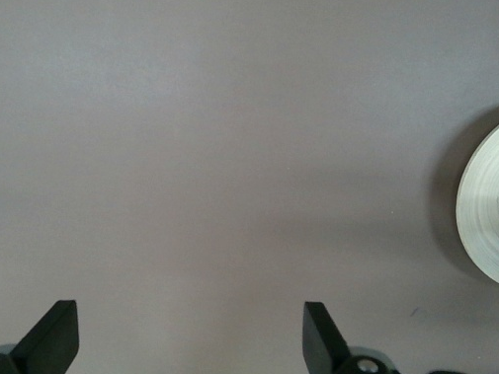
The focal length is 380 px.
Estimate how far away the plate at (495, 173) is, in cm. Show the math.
Physical size ≈ 22.7 cm
Edges: (492, 131), (492, 278)
Size in pixels = 278 - 131 = 147 px
Depth = focal length * physical size / size in pixels = 380 * 22.7 / 147 = 58.7 cm
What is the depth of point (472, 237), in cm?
57.8
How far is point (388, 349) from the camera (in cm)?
64.8
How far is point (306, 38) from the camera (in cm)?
57.1
